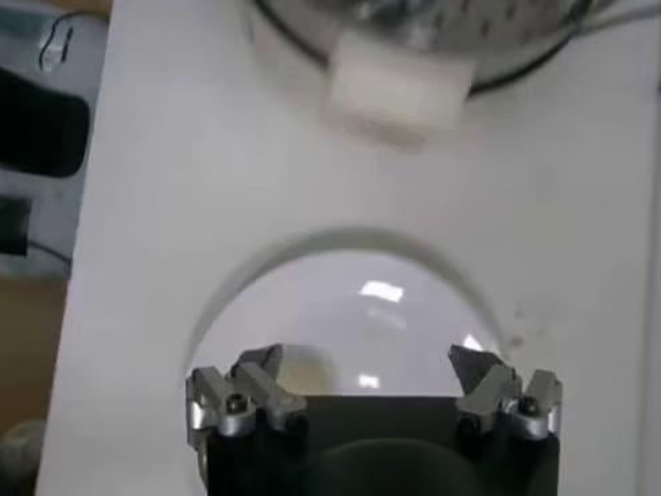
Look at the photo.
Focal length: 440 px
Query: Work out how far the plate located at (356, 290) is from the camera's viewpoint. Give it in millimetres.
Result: It's 420 millimetres away.
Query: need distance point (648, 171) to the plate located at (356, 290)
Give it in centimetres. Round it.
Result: Straight line: 35 centimetres.
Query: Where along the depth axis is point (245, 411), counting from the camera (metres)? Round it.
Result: Depth: 0.14 metres.
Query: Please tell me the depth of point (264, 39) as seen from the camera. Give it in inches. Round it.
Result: I'd estimate 17 inches.
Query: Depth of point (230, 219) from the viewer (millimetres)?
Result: 433 millimetres from the camera.
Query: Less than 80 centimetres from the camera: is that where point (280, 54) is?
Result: Yes.
